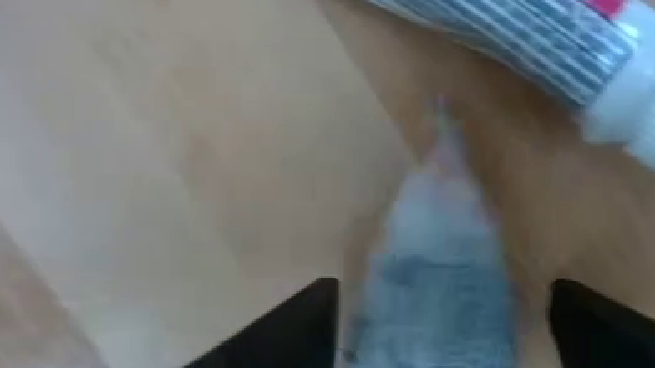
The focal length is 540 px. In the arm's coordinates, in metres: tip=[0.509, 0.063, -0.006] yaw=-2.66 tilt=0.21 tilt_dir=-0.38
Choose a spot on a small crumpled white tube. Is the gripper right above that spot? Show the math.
Small crumpled white tube: pixel (428, 327)
Where the gripper would land: (448, 302)
Error right in the image ≈ -0.003 m
Error up in the image ≈ 0.001 m
Image right, in the arm's axes = (cos(yaw), sin(yaw)) = (cos(-2.66), sin(-2.66)) = (-0.886, -0.463)
Image up, in the arm's axes = (-sin(yaw), cos(yaw)) = (0.463, -0.886)
Move = error right * image right + error up * image up = -0.003 * (-0.886, -0.463) + 0.001 * (0.463, -0.886) = (0.003, 0.001) m
Target = tip + move = (0.509, 0.063) + (0.003, 0.001) = (0.512, 0.064) m
Length of the move = sqrt(0.003^2 + 0.001^2) = 0.003 m
Lined up (within 0.02 m)? 0.003 < 0.02, so yes
